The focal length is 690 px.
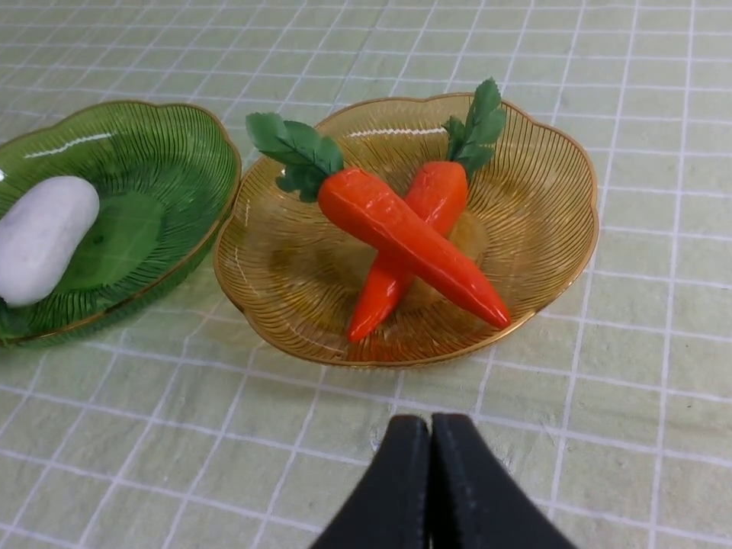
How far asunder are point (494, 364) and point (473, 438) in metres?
0.314

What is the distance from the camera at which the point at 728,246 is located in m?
0.429

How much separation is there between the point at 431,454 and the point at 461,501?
0.014 m

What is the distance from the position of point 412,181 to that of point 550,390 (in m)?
0.176

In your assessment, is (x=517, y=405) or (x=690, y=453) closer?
(x=690, y=453)

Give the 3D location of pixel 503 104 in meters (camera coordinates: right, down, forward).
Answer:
(0.102, -0.126, 0.508)

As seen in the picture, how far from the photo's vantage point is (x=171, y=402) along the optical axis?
1.438 ft

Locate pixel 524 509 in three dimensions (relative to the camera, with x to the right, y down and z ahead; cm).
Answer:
(1.9, 2.8, 8.2)

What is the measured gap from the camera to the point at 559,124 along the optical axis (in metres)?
0.541

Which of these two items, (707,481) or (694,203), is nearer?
(707,481)

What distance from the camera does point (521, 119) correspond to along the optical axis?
0.498 metres

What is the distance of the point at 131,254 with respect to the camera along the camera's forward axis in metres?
0.540

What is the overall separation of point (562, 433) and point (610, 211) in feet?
0.575

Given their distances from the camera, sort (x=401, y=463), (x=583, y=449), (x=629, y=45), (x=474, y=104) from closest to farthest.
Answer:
(x=401, y=463) < (x=583, y=449) < (x=474, y=104) < (x=629, y=45)

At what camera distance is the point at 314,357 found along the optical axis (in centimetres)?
39.9

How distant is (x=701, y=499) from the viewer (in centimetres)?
33.1

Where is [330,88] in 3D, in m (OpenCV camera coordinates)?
(-0.032, -0.171, 0.640)

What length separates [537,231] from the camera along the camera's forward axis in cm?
46.3

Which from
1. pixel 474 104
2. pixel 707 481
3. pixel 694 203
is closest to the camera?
pixel 707 481

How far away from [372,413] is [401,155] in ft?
0.696

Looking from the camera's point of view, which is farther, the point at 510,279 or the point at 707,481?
the point at 510,279

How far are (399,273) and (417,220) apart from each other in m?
0.036

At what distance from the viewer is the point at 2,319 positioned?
46.8 centimetres
